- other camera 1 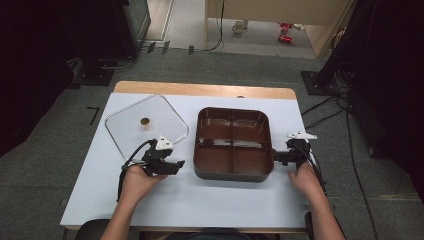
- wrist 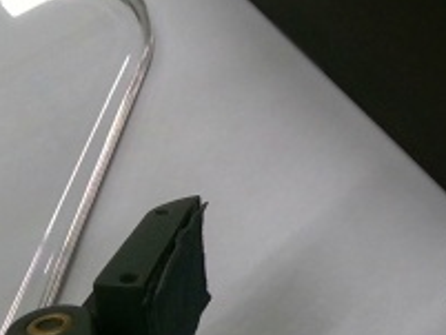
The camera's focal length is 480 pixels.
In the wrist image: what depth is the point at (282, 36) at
approximately 18.3cm
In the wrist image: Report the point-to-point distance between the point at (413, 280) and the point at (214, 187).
approximately 6.8cm
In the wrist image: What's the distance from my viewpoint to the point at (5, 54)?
approximately 18.8cm
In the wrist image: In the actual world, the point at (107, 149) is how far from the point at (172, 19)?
approximately 5.9cm
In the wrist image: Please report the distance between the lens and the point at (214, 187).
approximately 15.6cm
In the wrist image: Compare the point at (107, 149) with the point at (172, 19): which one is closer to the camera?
the point at (107, 149)
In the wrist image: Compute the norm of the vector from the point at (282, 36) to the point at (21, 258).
approximately 11.7cm
